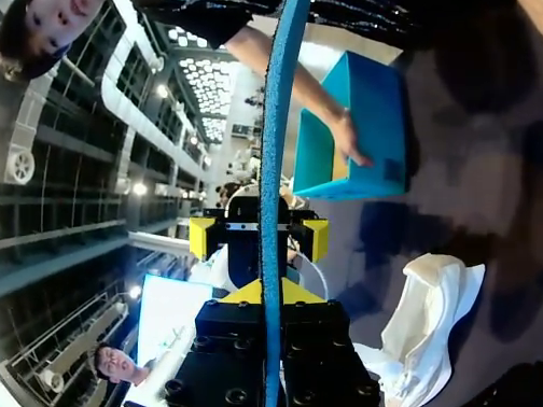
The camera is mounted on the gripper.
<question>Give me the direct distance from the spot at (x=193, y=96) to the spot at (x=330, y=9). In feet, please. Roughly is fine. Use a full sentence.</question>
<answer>The spot at (x=330, y=9) lies at a distance from the spot at (x=193, y=96) of about 26ft.</answer>
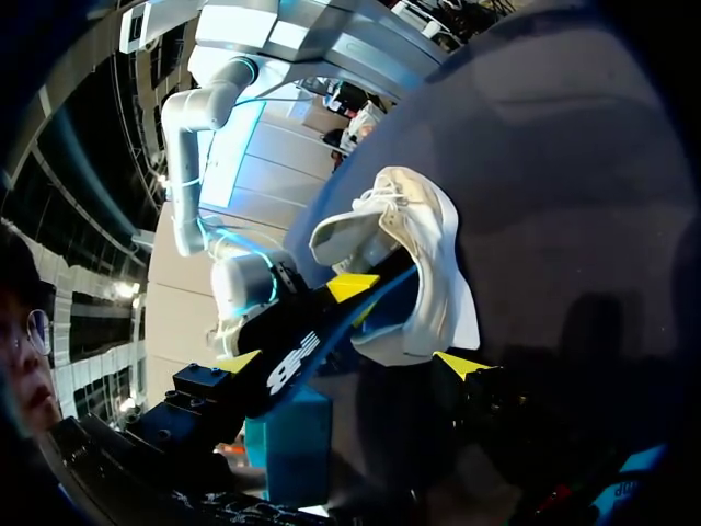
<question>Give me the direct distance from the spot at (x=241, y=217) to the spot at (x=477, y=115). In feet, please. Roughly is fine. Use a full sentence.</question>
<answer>The spot at (x=477, y=115) lies at a distance from the spot at (x=241, y=217) of about 7ft.</answer>
